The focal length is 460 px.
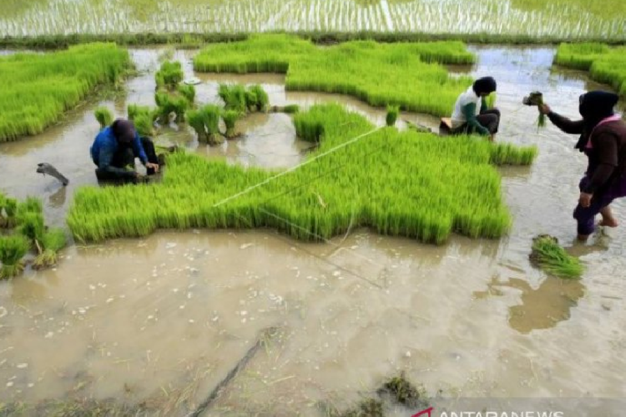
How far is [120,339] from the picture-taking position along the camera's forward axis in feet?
9.18

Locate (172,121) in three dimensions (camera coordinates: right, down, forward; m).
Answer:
(-1.92, -1.19, 6.21)

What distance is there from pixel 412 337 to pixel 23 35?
10744mm

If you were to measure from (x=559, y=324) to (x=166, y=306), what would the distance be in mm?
2537

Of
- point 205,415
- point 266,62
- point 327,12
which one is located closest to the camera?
point 205,415

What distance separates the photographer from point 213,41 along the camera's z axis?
9741 millimetres

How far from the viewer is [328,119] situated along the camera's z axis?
5425 mm

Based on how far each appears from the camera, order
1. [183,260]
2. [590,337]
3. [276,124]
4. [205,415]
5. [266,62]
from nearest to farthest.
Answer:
[205,415], [590,337], [183,260], [276,124], [266,62]

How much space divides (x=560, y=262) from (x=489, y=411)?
4.72 ft

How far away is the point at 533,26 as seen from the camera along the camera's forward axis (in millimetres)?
10050

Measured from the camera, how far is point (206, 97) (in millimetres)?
6924

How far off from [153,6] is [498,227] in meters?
11.0

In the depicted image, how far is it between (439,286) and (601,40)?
8828 millimetres

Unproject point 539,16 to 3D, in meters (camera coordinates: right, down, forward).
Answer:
(5.16, -4.39, 10.63)

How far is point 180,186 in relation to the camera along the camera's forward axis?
13.9 feet

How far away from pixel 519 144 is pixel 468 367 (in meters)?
3.53

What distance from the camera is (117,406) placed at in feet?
7.86

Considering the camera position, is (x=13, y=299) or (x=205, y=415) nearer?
(x=205, y=415)

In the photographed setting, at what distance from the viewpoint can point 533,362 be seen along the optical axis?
2678mm

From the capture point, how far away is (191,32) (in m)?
9.99

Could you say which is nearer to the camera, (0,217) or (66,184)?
(0,217)

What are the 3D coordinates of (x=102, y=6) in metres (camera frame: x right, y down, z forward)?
(-5.34, -5.12, 11.41)
